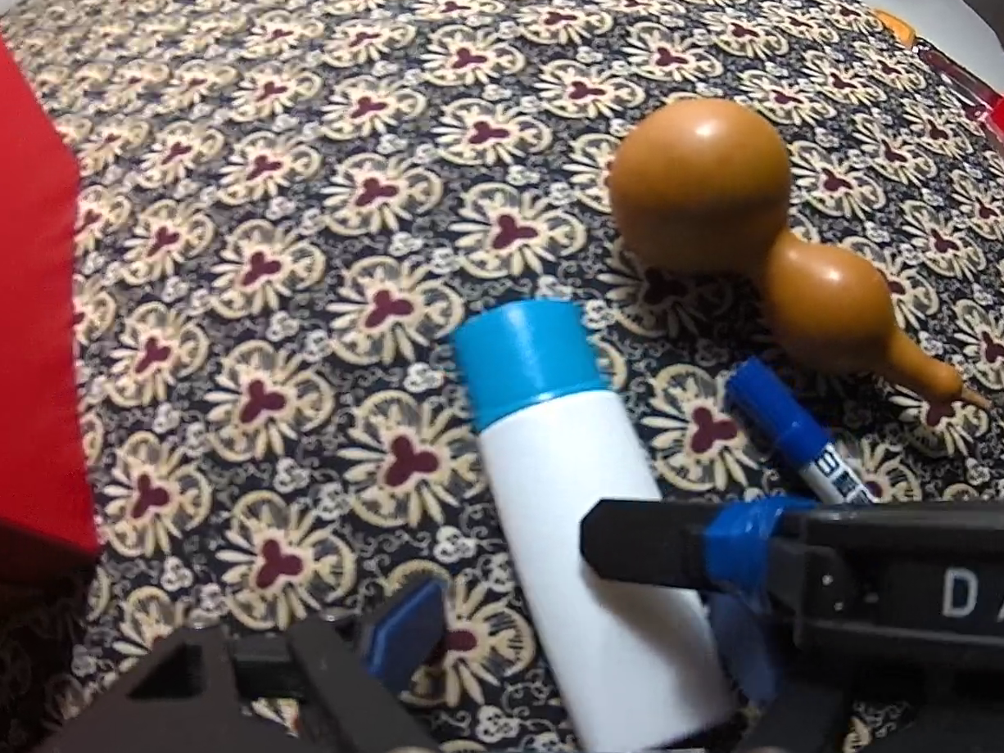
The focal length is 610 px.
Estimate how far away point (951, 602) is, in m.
0.063
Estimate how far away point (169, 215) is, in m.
0.183
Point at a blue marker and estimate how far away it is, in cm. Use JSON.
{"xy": [757, 391], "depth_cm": 17.5}
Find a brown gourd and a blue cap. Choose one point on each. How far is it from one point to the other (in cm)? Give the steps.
Brown gourd: at (698, 180), depth ≈ 15.2 cm
Blue cap: at (521, 353), depth ≈ 15.6 cm
Difference in the image plane ≈ 6.7 cm
Depth difference = 15.6 - 15.2 = 0.4 cm
Distance = √(difference in the image plane² + depth difference²) = √(6.7² + 0.4²) = 6.7 cm
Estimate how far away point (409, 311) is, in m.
0.180
